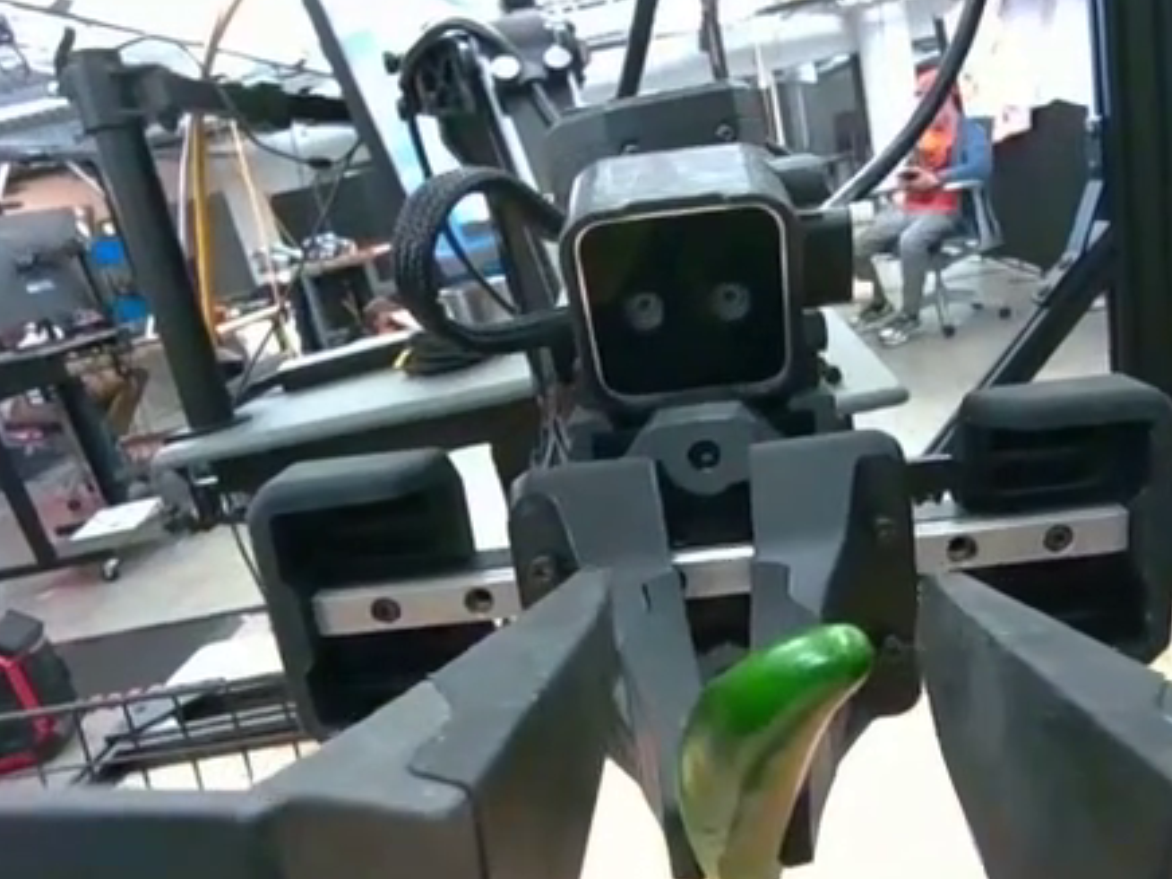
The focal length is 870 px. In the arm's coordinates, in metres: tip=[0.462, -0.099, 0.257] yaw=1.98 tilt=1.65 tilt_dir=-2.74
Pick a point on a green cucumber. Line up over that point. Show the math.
Green cucumber: at (770, 702)
Going straight down, the gripper lands at: (802, 792)
Offset right in the image ≈ -0.002 m
Offset up in the image ≈ -0.021 m (measured in the arm's xy plane; from this camera angle, the point appears above the landing spot)
Image right, in the arm's axes = (cos(yaw), sin(yaw)) = (cos(1.98), sin(1.98)) = (-0.398, 0.917)
Image up, in the arm's axes = (-sin(yaw), cos(yaw)) = (-0.917, -0.398)
Move = offset right * image right + offset up * image up = -0.002 * (-0.398, 0.917) + (-0.021) * (-0.917, -0.398) = (0.020, 0.007) m
Target = tip + move = (0.462, -0.099) + (0.020, 0.007) = (0.482, -0.092) m
Length of the move = sqrt(0.020^2 + 0.007^2) = 0.021 m
Already lined up (within 0.02 m)? 0.021 >= 0.02, so no
